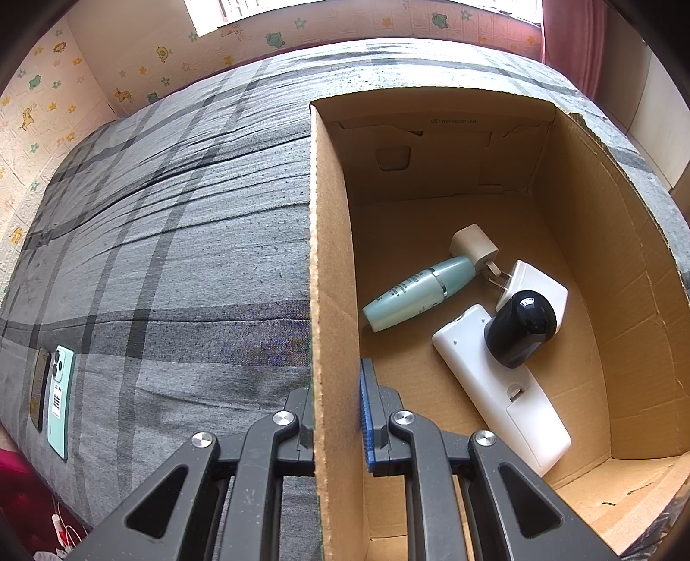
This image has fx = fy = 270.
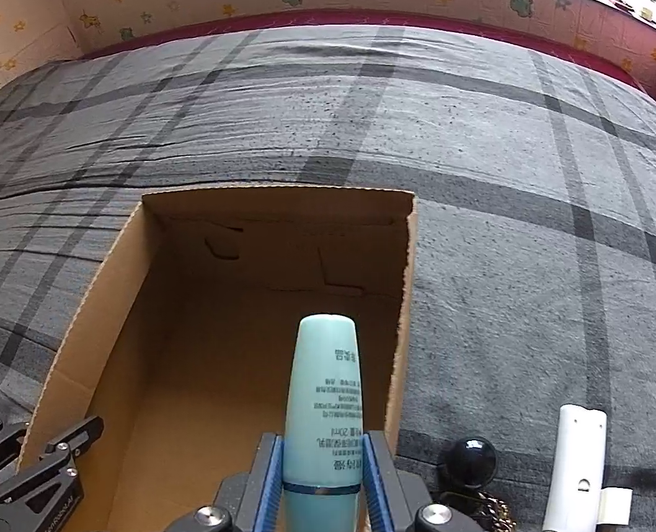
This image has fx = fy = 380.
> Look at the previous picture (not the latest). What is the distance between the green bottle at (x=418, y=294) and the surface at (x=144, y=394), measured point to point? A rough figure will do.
256 millimetres
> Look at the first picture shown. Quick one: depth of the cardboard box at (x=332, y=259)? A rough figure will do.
107 millimetres
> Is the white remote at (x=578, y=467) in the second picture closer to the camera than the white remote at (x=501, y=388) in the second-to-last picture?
no
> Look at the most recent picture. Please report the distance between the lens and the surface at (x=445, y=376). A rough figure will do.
282 millimetres
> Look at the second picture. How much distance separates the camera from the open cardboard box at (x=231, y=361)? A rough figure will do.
306 millimetres
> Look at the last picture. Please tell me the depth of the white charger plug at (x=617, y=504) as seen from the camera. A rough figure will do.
182 millimetres
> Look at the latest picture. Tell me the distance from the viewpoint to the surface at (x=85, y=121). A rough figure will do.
672 millimetres
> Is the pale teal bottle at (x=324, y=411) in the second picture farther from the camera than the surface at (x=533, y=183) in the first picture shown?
no
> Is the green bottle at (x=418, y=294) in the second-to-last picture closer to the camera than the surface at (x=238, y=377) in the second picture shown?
yes
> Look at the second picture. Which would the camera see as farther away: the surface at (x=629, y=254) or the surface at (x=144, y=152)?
the surface at (x=144, y=152)
